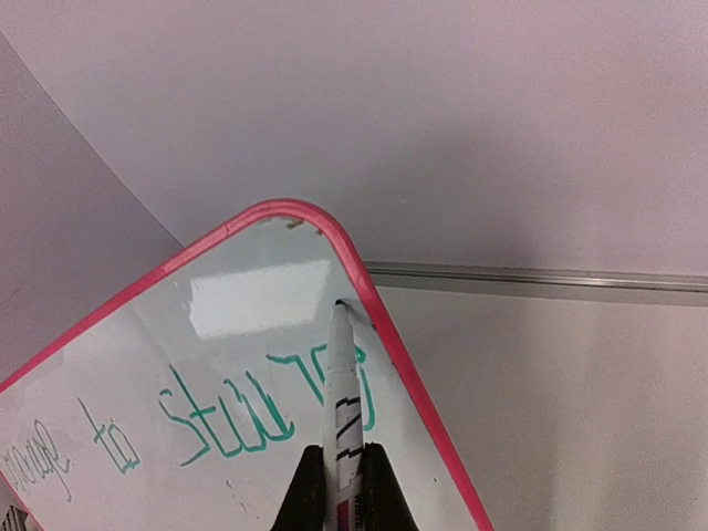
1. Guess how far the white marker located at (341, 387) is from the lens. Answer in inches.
3.8 inches.
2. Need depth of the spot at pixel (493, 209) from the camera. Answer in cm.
35.8 centimetres from the camera.
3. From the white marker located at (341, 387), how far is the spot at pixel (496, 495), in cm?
Straight line: 24.2 centimetres.
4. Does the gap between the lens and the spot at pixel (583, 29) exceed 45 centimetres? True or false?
False
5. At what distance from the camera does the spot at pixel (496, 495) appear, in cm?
The camera is 24.7 centimetres from the spot at pixel (496, 495).
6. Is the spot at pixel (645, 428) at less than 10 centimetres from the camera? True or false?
False
